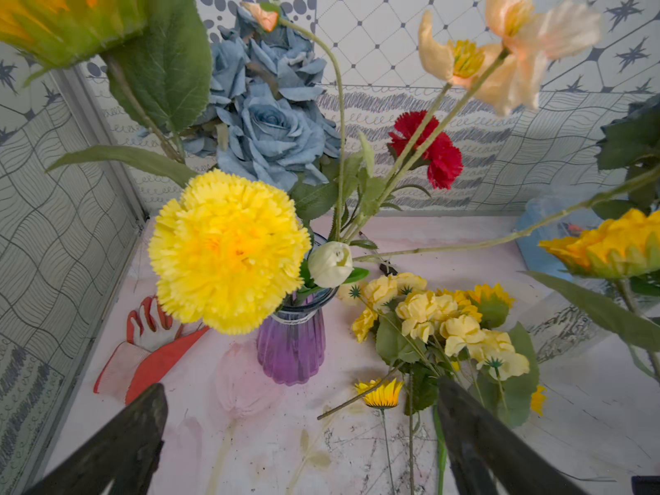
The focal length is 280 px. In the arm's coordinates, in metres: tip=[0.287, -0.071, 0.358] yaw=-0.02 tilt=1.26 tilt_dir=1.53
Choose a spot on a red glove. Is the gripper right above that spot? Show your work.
Red glove: at (152, 343)
Going straight down, the gripper lands: below the image
Error right in the image ≈ -0.220 m
Error up in the image ≈ 0.171 m
Image right, in the arm's axes = (cos(yaw), sin(yaw)) = (cos(-0.02), sin(-0.02)) = (1.000, -0.020)
Image up, in the arm's axes = (-sin(yaw), cos(yaw)) = (0.020, 1.000)
Move = error right × image right + error up × image up = -0.220 × (1.000, -0.020) + 0.171 × (0.020, 1.000) = (-0.217, 0.175) m
Goal = tip + move = (0.287, -0.071) + (-0.217, 0.175) = (0.070, 0.104) m
Length of the move = √((-0.217)² + 0.175²) = 0.279 m
Lined up (within 0.02 m)? 0.279 ≥ 0.02, so no
